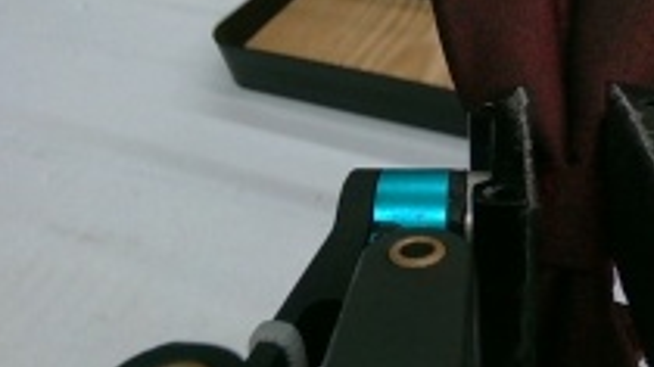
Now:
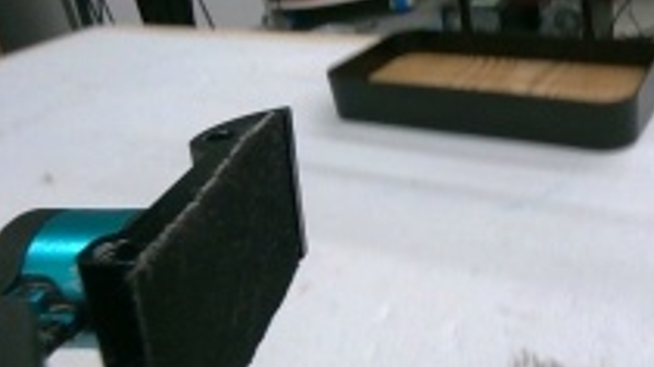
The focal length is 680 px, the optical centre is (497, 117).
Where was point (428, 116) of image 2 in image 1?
[335, 96]
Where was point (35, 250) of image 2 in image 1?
on the gripper
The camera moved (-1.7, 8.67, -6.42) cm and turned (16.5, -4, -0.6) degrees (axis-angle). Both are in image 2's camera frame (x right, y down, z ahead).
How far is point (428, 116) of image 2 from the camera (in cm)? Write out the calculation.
In image 1: (335, 96)
Lens distortion: small
Without the rotation = (335, 96) rotated by (-16.5, 4, 0.6) degrees = (379, 293)
Parallax in y = 293 - 116 = 177 px
Pixels from centre = 293 - 117 = 176 px
Depth = (focal length * move down - pixels from centre * move ahead) / parallax = (680 * 8.67 - 176 * (-6.42)) / 177 = (5895.6 - (-1129.92)) / 177 = 7025.52 / 177 = 39.7 cm
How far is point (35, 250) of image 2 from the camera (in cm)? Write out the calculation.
In image 1: it moves with the camera, so can't triangulate
Depth by eye: about 7.2 cm
